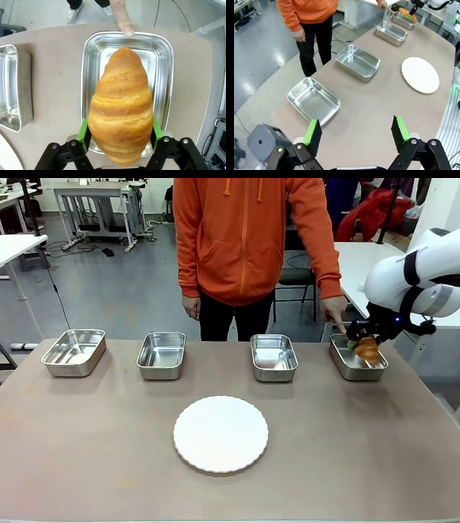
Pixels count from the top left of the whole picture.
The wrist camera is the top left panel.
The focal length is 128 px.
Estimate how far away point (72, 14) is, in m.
0.981
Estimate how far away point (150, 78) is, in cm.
21.6
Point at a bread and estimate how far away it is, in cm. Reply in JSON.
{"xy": [122, 106], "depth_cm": 10.4}
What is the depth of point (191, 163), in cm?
6.9
